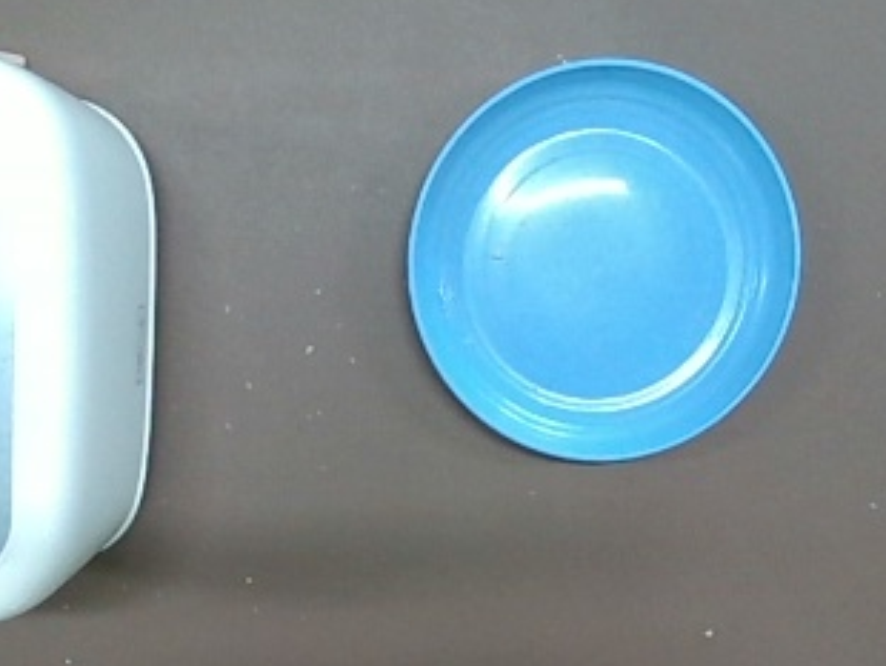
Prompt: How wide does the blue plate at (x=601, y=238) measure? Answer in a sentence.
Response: In reality, the blue plate at (x=601, y=238) is 19.7 cm wide.

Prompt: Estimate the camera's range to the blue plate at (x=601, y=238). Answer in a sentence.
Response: The blue plate at (x=601, y=238) is at a depth of 57.2 cm.

